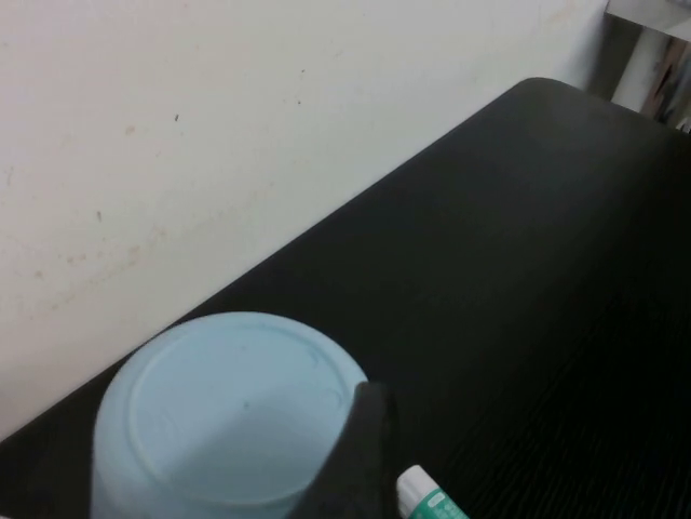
The depth of the spot at pixel (x=117, y=257) is 12 in.
The depth of the spot at pixel (x=260, y=95) is 13 in.
The depth of the spot at pixel (x=457, y=310) is 15 in.
